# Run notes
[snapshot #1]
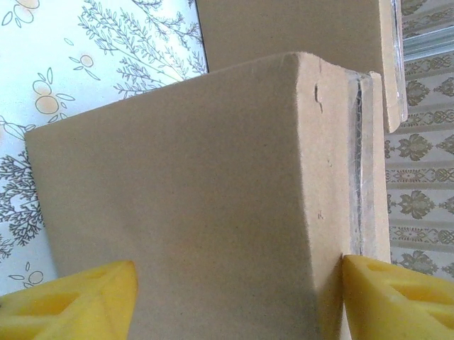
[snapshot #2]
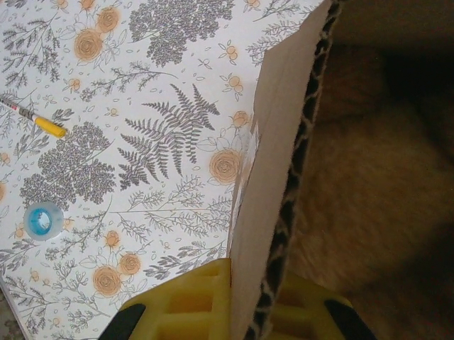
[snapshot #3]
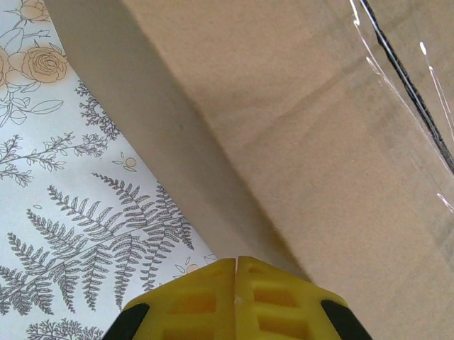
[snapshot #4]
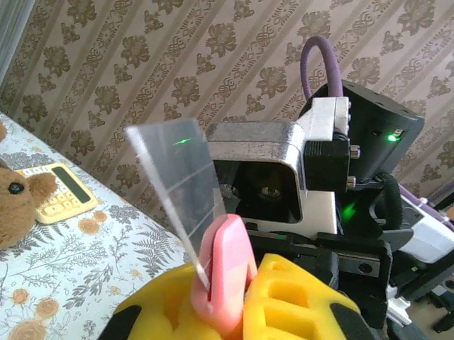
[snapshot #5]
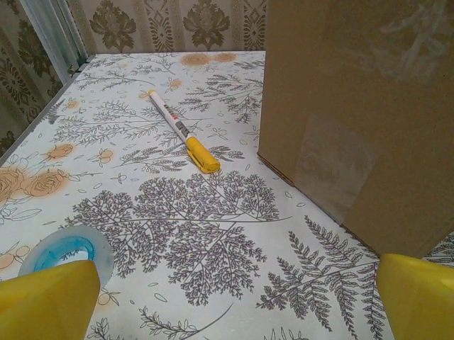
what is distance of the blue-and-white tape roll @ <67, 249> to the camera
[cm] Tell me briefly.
Maybe 17.1 cm.
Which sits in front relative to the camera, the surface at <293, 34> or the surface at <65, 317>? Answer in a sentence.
It looks like the surface at <65, 317> is nearer.
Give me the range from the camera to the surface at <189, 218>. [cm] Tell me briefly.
Approximately 19.8 cm.
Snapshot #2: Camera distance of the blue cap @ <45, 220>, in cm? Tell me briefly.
Looks like 35.5 cm.
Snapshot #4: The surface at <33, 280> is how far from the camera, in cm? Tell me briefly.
Around 40.5 cm.
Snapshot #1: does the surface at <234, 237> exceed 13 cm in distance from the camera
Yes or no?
No
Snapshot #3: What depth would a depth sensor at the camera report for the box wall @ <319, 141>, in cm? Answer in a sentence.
That's 7.8 cm.
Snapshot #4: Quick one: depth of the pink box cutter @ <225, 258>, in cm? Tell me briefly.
Estimated at 6.6 cm.
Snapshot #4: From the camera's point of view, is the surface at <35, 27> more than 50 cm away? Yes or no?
Yes
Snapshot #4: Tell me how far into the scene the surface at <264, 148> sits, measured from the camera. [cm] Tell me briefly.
9.8 cm.
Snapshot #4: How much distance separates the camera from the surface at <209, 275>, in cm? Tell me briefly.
About 6.3 cm.
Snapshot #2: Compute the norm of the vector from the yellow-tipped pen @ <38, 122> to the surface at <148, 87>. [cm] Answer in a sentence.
My estimate is 15.5 cm.
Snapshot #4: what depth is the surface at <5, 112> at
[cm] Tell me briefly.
Depth: 69.9 cm.
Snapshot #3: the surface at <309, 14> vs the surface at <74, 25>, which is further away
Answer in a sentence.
The surface at <74, 25> is further.
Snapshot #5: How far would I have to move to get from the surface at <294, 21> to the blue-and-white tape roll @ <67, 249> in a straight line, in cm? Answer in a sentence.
My estimate is 18.6 cm.
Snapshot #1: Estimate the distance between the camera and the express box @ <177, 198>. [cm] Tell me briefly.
Close to 10.3 cm.
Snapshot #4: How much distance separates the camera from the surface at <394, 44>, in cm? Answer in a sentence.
It's roughly 56.1 cm from the lens.
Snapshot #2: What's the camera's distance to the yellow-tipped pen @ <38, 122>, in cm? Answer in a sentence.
The depth is 35.7 cm.
